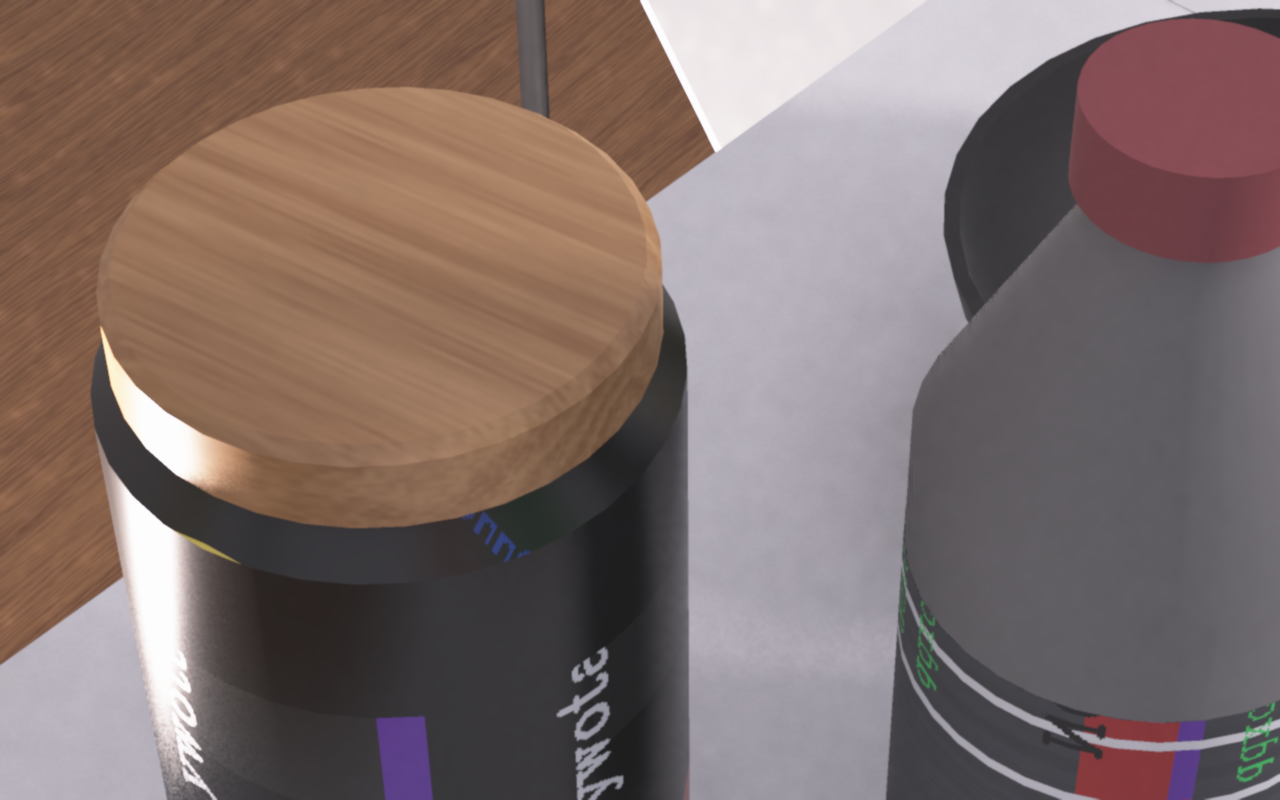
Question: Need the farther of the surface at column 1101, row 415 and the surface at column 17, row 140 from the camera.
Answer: the surface at column 17, row 140

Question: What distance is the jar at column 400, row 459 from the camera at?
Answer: 14.9 in

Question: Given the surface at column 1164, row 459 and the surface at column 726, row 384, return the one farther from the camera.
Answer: the surface at column 726, row 384

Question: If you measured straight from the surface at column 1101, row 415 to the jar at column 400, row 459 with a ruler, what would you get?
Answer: 3.4 in

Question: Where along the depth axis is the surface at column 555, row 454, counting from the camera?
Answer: 15.3 in

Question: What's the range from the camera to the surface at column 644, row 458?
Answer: 15.9 in

